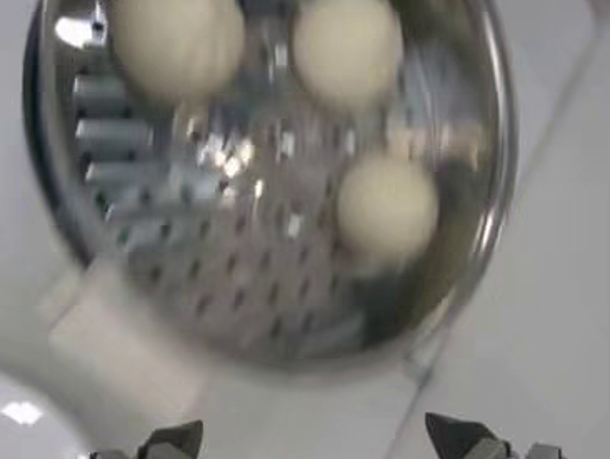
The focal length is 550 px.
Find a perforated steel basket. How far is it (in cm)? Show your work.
Position in the image: (190, 189)
Edge pixels: (42, 176), (514, 176)
Size in the image = 514 - 42 = 472 px
Physical size ≈ 29.4 cm
Depth = focal length × physical size / size in the image = 550 × 29.4 / 472 = 34.3 cm
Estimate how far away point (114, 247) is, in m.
0.302
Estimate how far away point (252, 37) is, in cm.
34.7
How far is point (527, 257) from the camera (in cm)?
62.5
